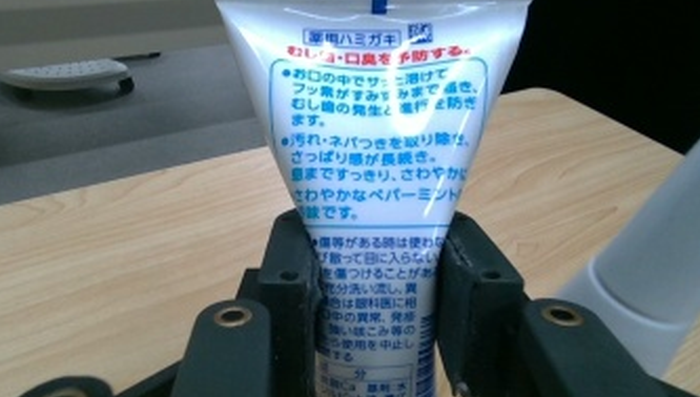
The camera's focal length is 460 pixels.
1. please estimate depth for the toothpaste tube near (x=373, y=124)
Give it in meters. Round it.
0.09 meters.
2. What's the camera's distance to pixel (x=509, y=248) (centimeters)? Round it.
31 centimeters.
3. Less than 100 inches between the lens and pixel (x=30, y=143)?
Yep.
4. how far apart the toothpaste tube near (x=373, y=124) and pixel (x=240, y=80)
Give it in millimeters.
1785 millimeters.
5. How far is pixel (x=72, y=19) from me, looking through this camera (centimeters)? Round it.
103 centimeters.
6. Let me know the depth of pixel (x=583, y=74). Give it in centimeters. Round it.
98 centimeters.
